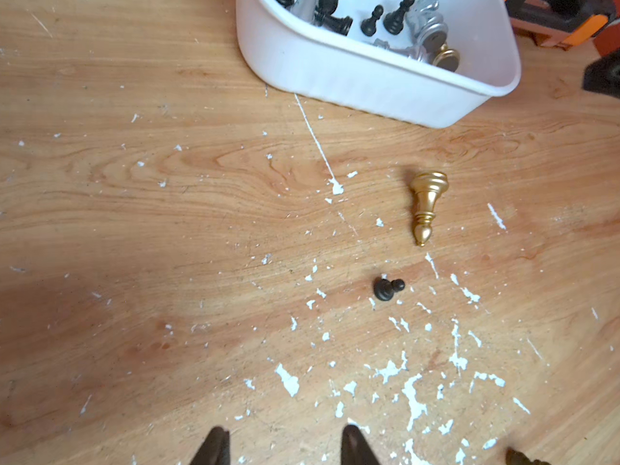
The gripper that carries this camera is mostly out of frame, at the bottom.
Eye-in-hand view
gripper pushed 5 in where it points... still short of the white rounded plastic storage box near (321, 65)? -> Yes
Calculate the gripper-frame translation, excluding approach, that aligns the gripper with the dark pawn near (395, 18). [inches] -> right by 4.3, up by 5.6
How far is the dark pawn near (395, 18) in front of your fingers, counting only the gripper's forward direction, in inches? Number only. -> 12.7
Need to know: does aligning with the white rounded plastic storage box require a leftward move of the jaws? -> No
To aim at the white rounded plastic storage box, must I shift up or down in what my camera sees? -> up
